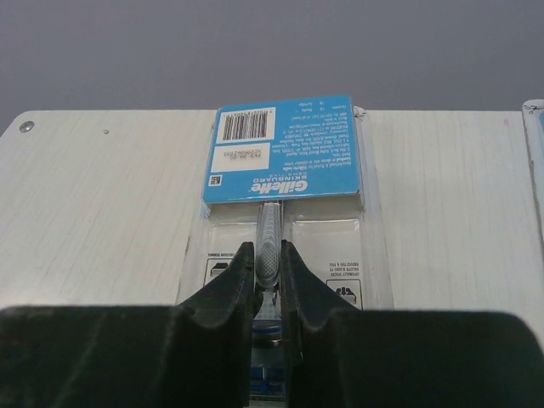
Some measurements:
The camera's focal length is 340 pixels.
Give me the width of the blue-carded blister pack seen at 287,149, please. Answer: Side to side, the width of the blue-carded blister pack seen at 287,149 is about 8.0 cm.
